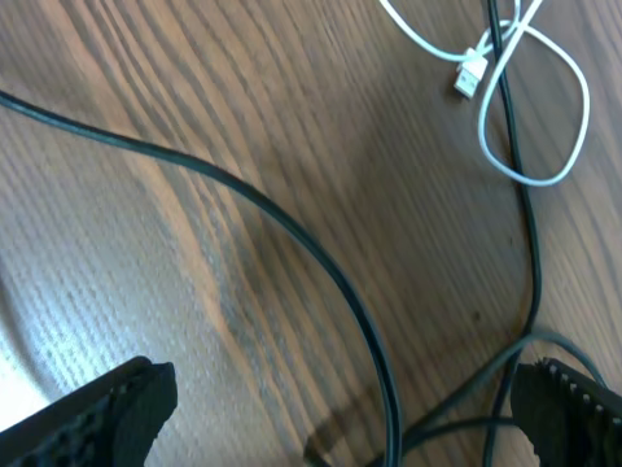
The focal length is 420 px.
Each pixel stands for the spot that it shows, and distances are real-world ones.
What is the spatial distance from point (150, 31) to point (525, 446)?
27.7 cm

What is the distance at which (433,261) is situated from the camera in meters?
0.21

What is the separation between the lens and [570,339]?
23.1 centimetres

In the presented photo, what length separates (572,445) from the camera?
0.251 feet

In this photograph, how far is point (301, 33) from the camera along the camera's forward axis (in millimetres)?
203

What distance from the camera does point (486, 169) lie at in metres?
0.22

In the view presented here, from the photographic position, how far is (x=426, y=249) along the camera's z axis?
21.2 centimetres

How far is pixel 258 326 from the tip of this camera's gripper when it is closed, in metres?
0.10

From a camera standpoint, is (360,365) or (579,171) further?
(579,171)

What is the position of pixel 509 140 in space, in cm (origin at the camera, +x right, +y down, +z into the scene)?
(11.3, -5.3, 23.0)

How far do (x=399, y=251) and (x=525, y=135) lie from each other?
0.11 m

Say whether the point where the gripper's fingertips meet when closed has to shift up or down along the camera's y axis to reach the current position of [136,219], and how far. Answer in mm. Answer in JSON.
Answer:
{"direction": "up", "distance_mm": 39}

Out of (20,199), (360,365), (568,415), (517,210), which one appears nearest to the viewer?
(568,415)

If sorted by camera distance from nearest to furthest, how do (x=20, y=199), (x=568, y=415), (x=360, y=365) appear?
(x=568, y=415) → (x=20, y=199) → (x=360, y=365)

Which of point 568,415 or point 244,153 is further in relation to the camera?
point 244,153

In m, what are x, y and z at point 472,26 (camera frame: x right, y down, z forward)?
(0.091, -0.116, 0.229)

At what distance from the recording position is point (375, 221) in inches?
8.10

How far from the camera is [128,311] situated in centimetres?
17.6

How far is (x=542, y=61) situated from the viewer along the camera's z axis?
0.24 m

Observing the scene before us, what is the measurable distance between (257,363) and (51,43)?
15.6 centimetres

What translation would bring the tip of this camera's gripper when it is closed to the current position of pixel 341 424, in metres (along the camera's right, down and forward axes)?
(0.007, 0.055, 0.100)

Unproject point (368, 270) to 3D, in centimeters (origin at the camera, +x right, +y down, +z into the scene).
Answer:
(2.8, 1.8, 20.3)

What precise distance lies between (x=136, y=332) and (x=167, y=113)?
92mm

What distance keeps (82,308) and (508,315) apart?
0.669ft

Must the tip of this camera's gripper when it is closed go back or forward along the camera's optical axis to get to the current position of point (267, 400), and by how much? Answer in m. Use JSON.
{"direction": "forward", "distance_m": 0.093}

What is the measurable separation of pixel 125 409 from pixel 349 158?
0.15 metres
